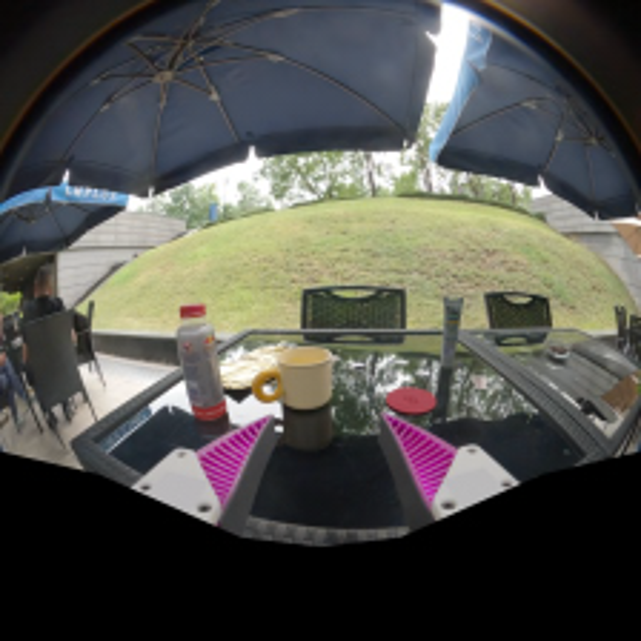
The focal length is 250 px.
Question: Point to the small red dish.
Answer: [413, 402]

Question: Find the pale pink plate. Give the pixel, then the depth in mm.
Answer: I can't find the pale pink plate in this picture.

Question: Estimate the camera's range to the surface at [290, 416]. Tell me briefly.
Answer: About 367 mm.

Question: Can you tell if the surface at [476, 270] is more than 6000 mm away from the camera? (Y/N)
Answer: N

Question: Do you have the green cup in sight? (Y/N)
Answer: N

